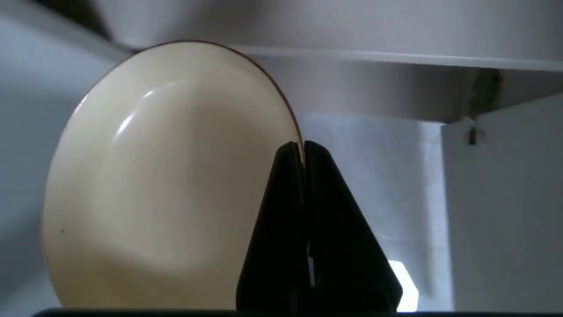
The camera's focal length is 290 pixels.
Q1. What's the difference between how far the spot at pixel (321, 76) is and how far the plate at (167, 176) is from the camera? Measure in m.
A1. 0.335 metres

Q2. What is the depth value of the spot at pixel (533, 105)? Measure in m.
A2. 0.247 metres

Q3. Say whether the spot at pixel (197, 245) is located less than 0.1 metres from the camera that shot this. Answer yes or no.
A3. no

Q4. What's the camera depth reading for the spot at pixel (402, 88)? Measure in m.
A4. 0.465 metres

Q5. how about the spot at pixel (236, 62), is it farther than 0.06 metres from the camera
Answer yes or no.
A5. yes

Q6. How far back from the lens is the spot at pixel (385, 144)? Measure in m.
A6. 0.590 metres

